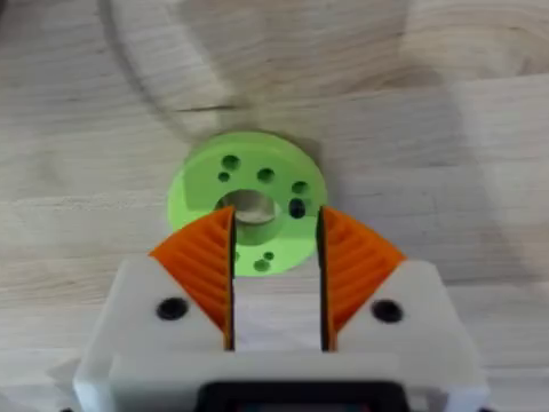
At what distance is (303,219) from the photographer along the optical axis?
22.8 centimetres

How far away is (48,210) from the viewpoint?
0.256 m

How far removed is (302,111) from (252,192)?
55 mm

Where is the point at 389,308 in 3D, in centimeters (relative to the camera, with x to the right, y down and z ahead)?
(3.3, 2.9, 12.0)

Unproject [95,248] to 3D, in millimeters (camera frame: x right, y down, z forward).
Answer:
(-117, 28, 272)

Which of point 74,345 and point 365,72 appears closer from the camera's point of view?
point 365,72

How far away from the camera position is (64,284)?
0.955 feet

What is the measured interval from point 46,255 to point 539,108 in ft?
0.997

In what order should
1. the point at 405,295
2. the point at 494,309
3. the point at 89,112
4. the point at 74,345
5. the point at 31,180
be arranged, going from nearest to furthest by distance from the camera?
1. the point at 405,295
2. the point at 89,112
3. the point at 31,180
4. the point at 494,309
5. the point at 74,345

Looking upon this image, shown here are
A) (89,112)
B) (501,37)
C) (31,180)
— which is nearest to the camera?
(501,37)

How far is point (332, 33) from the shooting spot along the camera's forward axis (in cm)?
19.5

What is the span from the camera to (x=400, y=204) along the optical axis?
245 mm

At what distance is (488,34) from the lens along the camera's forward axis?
19.3 centimetres

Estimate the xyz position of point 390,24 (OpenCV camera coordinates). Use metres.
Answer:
(0.053, -0.084, 0.192)

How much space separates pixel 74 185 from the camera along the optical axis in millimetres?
246

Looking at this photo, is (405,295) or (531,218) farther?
(531,218)

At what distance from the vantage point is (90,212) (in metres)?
0.256

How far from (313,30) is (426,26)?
5.1 cm

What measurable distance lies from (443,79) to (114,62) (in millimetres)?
162

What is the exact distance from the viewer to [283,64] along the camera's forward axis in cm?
20.4

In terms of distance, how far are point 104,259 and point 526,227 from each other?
265 mm

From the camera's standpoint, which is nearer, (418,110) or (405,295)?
(405,295)
